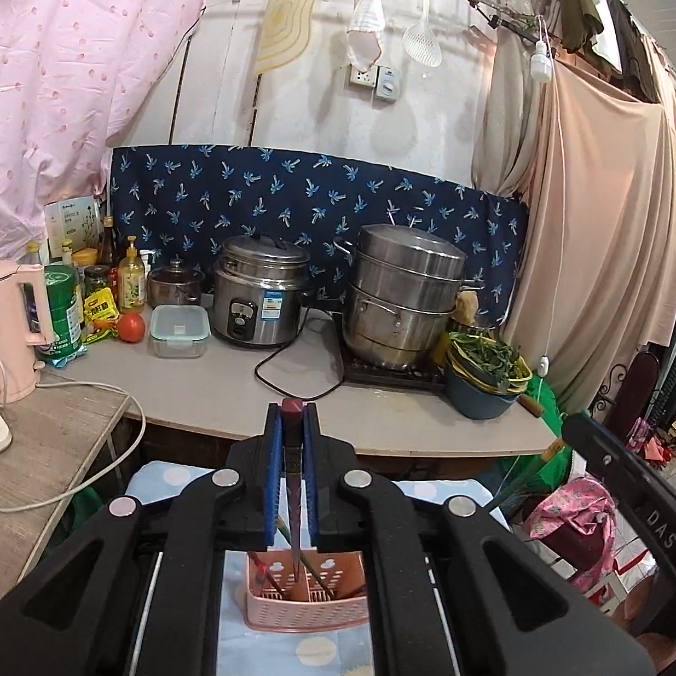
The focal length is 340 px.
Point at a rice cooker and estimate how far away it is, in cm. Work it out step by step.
Pixel: (261, 298)
Endpoints: (214, 287), (302, 296)
Apparent span = sqrt((302 - 214)^2 + (296 - 287)^2) = 88 px
Actual span ≈ 22.6 cm
Depth = focal length * actual span / apparent span = 340 * 22.6 / 88 = 87.3 cm
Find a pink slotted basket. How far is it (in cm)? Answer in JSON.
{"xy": [308, 607], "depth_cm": 24.3}
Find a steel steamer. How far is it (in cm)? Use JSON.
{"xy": [403, 298], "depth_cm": 71.9}
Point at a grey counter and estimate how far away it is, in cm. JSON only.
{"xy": [236, 402], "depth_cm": 67.9}
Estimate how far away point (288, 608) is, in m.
0.247
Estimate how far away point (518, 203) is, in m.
0.943
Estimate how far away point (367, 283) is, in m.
0.764
